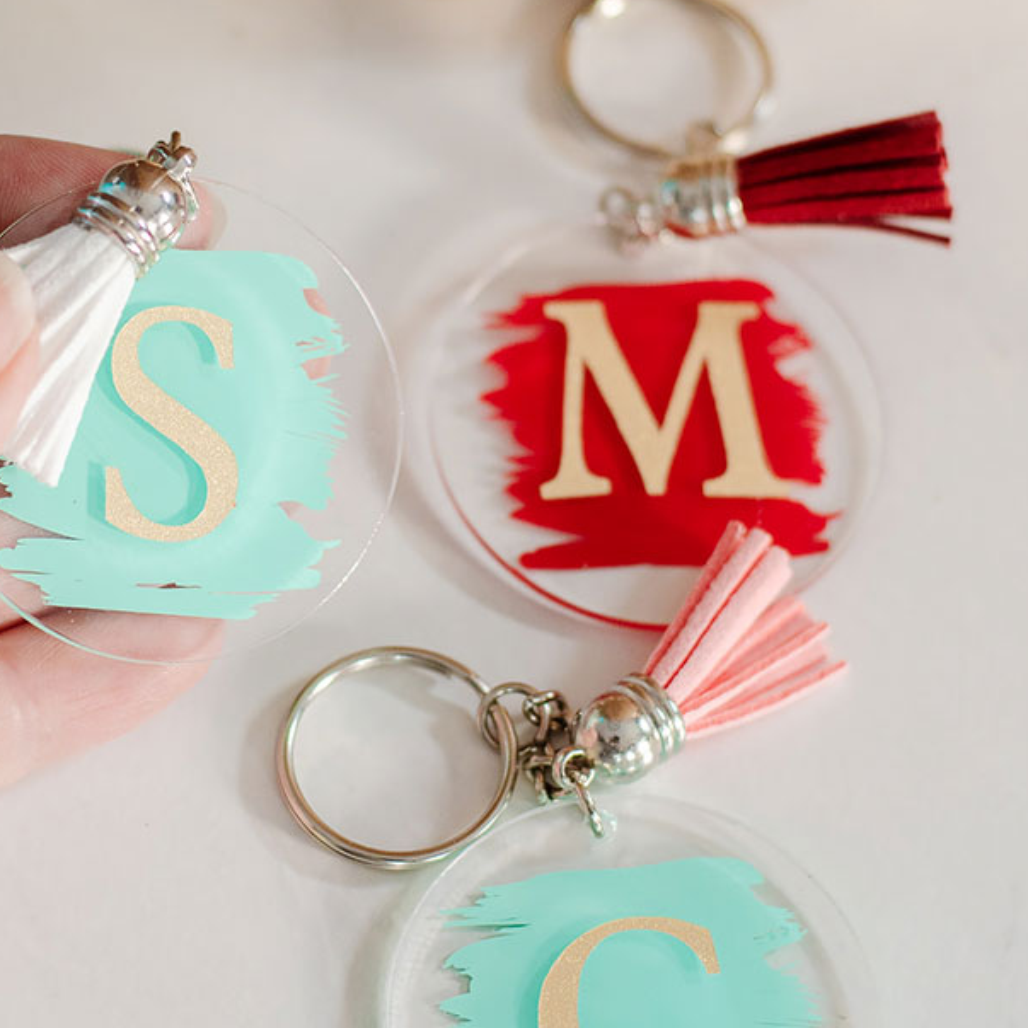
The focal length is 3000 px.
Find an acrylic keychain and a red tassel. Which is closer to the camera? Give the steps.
Acrylic keychain: at (621, 952), depth ≈ 31.2 cm
Red tassel: at (851, 181), depth ≈ 34.7 cm
Depths: 31.2 < 34.7
Closer: acrylic keychain
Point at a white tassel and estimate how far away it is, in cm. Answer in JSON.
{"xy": [94, 294], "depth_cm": 31.3}
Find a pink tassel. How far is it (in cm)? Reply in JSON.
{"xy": [706, 667], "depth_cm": 31.8}
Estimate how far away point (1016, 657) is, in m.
0.330
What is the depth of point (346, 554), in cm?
32.4
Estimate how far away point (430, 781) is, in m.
0.321
